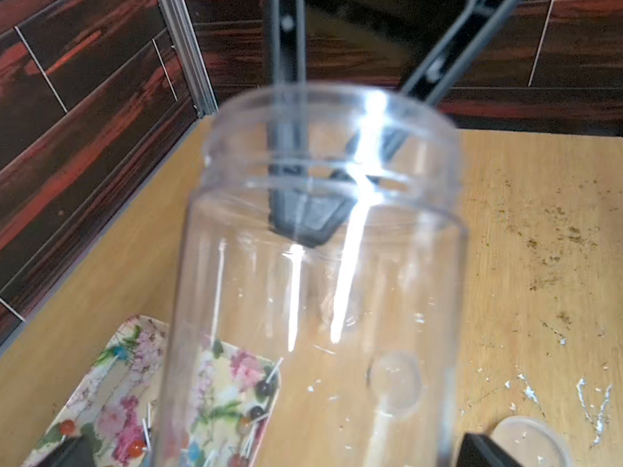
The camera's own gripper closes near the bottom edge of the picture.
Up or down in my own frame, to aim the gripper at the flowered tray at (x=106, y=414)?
Down
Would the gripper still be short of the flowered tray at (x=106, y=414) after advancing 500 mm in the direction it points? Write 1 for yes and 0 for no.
0
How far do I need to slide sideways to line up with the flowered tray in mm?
Left by 168 mm
